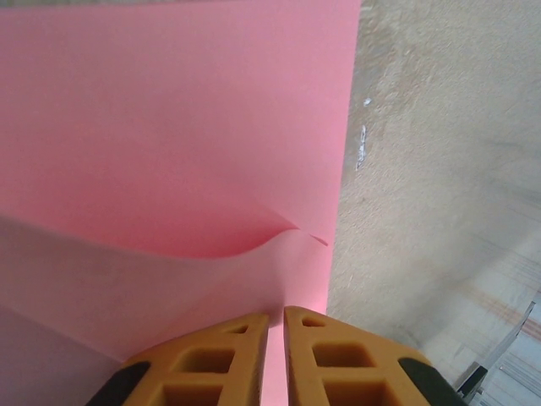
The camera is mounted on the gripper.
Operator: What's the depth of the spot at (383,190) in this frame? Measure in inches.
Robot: 4.1in.
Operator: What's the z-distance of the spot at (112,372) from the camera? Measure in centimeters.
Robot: 6.8cm.
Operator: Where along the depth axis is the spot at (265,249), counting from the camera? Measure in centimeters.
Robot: 8.5cm.
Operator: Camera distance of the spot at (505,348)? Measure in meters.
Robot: 0.566m.
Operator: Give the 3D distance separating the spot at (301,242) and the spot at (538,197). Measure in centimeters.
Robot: 25.2cm.
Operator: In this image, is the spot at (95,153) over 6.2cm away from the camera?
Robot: No.
